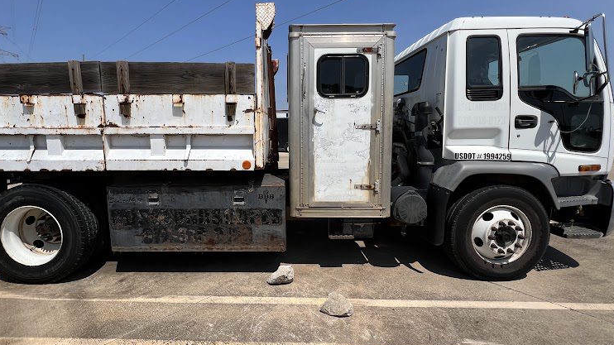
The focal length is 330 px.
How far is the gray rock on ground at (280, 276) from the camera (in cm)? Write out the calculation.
Edges: (267, 279), (294, 279)
True size ≈ 28.1 cm
Apparent size = 294 - 267 = 27 px
Distance = focal length * true size / apparent size = 330 * 28.1 / 27 = 343.4 cm
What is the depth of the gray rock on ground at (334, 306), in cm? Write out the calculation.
Edges: (319, 308), (353, 308)
True size ≈ 30.3 cm
Apparent size = 353 - 319 = 34 px
Distance = focal length * true size / apparent size = 330 * 30.3 / 34 = 294.1 cm
